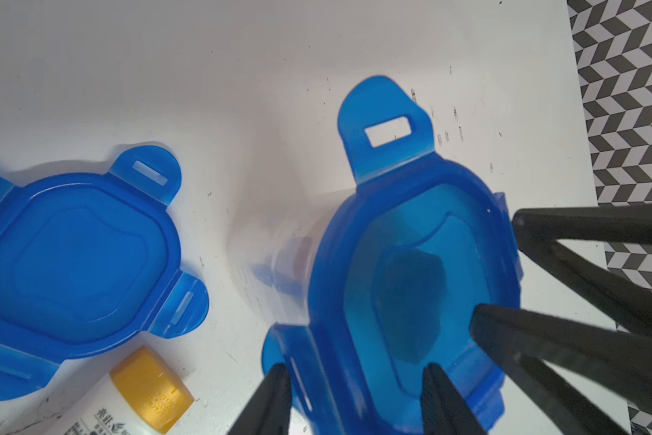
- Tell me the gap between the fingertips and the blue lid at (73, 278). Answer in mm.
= 158
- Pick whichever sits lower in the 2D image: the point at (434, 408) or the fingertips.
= the point at (434, 408)
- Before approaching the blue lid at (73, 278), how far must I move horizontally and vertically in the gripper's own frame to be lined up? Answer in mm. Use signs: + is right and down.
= -138, 29
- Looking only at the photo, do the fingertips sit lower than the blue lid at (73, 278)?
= yes
